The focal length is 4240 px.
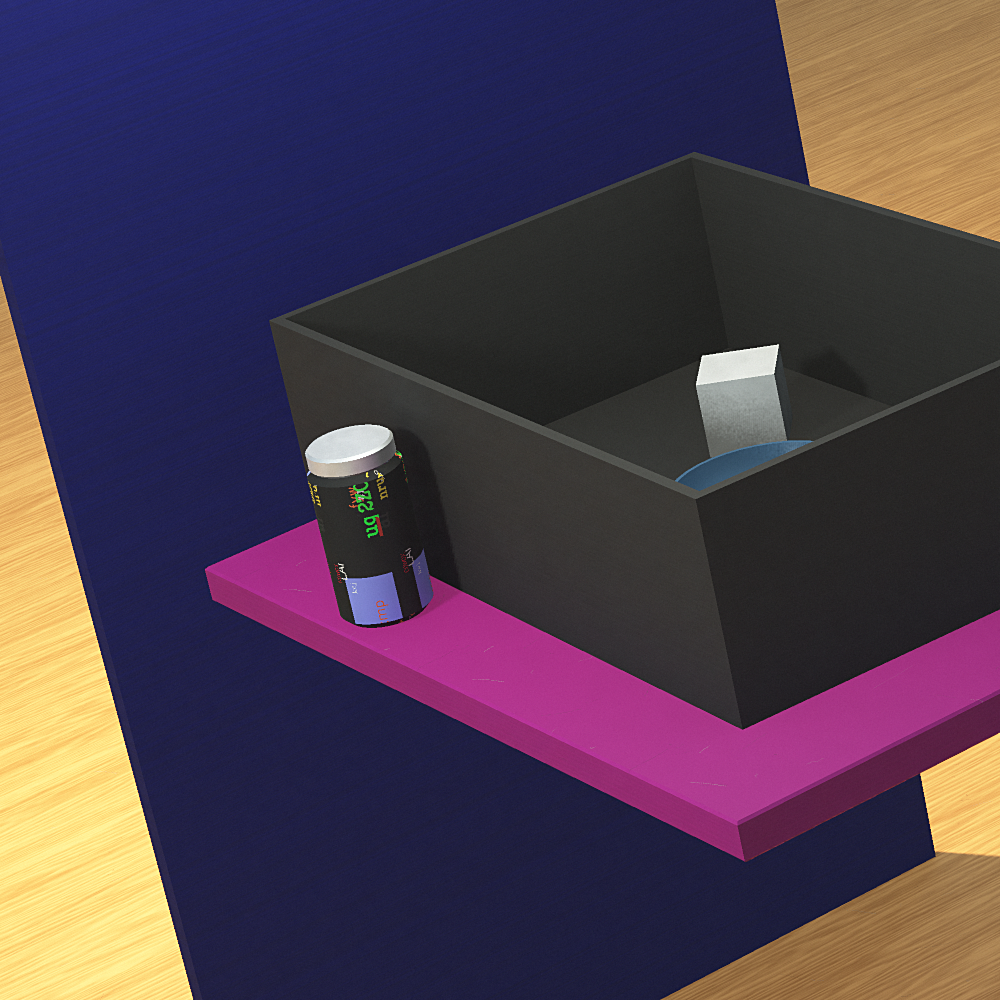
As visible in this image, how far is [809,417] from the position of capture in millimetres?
3306

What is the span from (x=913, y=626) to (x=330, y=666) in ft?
2.78

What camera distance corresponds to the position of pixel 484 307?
10.996 feet

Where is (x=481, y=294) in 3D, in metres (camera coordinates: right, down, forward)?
(-0.015, -0.162, 3.347)

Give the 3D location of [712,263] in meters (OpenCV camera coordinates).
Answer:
(0.173, -0.192, 3.453)

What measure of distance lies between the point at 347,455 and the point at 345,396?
139 millimetres

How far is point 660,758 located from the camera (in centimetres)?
281.7

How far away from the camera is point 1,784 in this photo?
462.5cm

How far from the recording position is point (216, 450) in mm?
3509

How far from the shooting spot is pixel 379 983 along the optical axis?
3.72 meters

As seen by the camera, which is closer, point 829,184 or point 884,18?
point 829,184

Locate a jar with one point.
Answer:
(368, 526)

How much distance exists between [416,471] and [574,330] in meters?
0.32

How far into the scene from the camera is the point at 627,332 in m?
3.43

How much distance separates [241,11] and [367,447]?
1.712 feet

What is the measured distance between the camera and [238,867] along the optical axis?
361.1 centimetres

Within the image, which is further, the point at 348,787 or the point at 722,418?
the point at 348,787

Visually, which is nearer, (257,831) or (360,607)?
(360,607)
